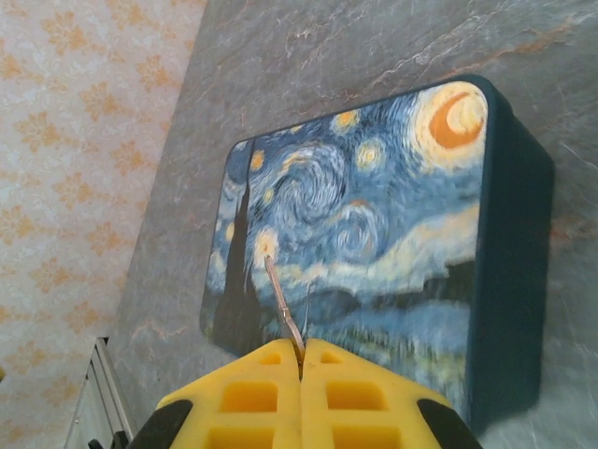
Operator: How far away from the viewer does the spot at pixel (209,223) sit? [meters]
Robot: About 0.409 m
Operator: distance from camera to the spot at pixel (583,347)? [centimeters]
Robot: About 14.8 cm
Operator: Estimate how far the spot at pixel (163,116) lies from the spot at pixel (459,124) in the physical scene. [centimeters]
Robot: About 58.6 cm
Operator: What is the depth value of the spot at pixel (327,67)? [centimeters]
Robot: About 30.6 cm
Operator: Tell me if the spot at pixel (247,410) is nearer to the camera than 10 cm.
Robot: Yes
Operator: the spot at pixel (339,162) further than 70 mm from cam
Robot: Yes
